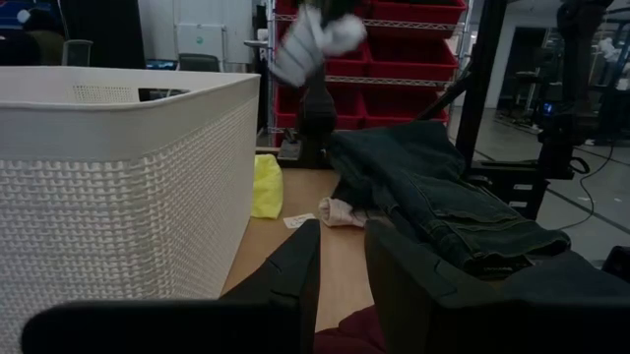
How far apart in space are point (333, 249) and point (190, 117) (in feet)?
1.069

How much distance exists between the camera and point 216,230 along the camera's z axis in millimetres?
307

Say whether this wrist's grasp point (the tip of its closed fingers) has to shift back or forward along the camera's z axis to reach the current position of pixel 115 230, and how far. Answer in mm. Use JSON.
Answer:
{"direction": "forward", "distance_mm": 66}

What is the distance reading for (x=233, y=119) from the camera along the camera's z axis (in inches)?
11.96

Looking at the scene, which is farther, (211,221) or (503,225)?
(503,225)

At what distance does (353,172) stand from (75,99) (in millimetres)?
442

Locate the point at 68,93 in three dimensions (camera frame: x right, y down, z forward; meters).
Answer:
(-0.361, -0.125, 0.457)

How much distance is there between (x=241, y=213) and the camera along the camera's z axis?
43.0 centimetres

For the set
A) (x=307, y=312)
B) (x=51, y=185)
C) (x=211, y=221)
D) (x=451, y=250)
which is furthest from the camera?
(x=451, y=250)

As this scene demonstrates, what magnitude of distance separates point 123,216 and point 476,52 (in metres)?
0.761

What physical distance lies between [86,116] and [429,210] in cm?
39.8

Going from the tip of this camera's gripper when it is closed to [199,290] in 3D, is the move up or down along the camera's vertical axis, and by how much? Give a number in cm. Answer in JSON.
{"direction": "down", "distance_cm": 7.6}

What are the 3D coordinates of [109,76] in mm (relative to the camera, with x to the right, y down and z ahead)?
(-304, -152, 462)

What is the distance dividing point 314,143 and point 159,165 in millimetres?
607

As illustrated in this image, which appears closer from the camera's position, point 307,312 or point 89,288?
point 307,312

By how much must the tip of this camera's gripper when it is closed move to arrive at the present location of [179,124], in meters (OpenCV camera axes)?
(-0.090, -0.051, 0.076)

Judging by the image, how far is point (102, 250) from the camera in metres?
0.181

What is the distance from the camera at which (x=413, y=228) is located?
0.445 m

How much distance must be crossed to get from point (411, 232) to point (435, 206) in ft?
0.169

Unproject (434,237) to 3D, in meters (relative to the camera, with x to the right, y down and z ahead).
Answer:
(0.151, 0.074, 0.410)

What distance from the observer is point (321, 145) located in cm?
76.2

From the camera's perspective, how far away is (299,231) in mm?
94

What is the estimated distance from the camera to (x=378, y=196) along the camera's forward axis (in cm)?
50.3

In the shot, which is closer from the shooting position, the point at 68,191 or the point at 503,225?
the point at 68,191

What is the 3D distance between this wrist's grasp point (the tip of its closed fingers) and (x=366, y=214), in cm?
44.0

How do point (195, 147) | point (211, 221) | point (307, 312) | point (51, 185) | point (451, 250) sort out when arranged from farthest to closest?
point (451, 250)
point (211, 221)
point (195, 147)
point (51, 185)
point (307, 312)

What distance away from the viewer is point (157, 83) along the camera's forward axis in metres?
0.458
